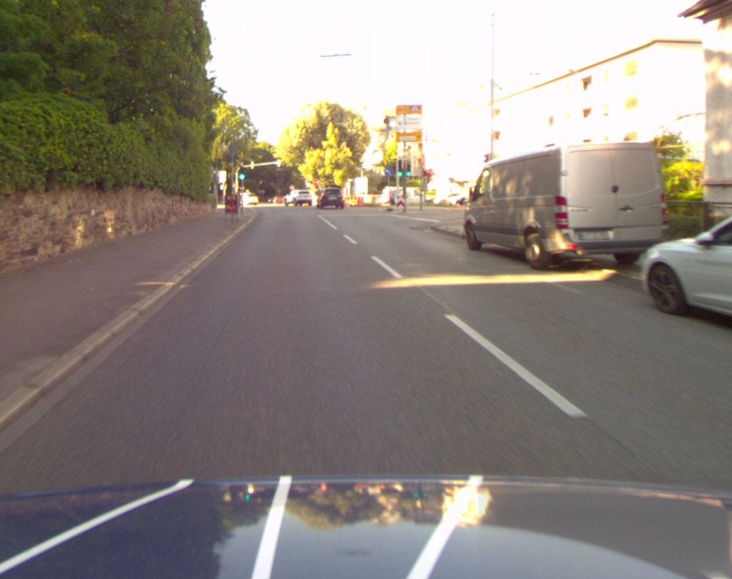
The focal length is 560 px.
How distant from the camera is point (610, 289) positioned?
33.2 ft

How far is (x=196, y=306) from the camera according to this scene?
8173 mm

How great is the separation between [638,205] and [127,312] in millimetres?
8610

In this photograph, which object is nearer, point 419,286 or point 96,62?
point 419,286

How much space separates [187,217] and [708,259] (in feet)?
70.8

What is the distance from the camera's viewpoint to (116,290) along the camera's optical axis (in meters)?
8.79

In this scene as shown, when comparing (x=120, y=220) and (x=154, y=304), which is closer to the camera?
(x=154, y=304)

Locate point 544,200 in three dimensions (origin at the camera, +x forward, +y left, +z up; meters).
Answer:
(10.87, -3.17, 1.70)

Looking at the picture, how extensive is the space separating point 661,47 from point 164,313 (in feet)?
152

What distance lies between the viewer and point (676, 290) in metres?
7.49

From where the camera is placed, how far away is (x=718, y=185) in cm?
1432

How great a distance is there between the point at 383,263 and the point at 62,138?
7.21 metres

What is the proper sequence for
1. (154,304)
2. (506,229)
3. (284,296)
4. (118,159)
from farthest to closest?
(118,159), (506,229), (284,296), (154,304)

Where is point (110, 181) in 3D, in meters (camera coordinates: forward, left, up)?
(13.19, 6.52, 2.68)

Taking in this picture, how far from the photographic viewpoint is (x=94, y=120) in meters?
11.7

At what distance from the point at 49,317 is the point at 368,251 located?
28.6 feet

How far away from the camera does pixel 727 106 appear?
13896mm

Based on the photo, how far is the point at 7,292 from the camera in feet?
26.0

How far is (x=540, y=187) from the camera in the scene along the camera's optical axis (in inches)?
434

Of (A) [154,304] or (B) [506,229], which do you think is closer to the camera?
(A) [154,304]

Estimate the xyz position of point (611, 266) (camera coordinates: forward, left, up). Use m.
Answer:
(11.97, -4.65, 0.55)

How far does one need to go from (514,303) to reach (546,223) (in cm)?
293

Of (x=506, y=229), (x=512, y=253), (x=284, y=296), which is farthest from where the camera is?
(x=512, y=253)
